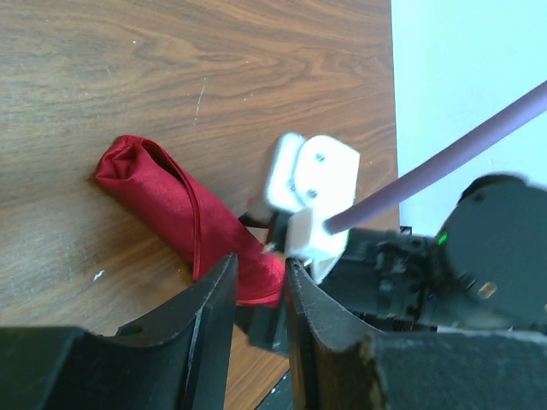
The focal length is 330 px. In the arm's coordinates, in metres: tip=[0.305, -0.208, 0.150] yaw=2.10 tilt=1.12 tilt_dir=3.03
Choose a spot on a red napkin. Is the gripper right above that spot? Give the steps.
Red napkin: at (138, 172)
Going straight down, the gripper lands at: (112, 236)
Error right in the picture ~ 0.000 m
Error up in the picture ~ 0.043 m
Picture right, in the arm's axes = (cos(yaw), sin(yaw)) = (cos(2.10), sin(2.10)) = (-0.505, 0.863)
Picture up, in the arm's axes = (-sin(yaw), cos(yaw)) = (-0.863, -0.505)
Move = error right * picture right + error up * picture up = 0.000 * (-0.505, 0.863) + 0.043 * (-0.863, -0.505) = (-0.037, -0.022) m
Goal = tip + move = (0.305, -0.208) + (-0.037, -0.022) = (0.268, -0.230) m
Distance to move = sqrt((-0.037)**2 + (-0.022)**2) = 0.043 m
Lined up (within 0.02 m)? 0.043 >= 0.02, so no
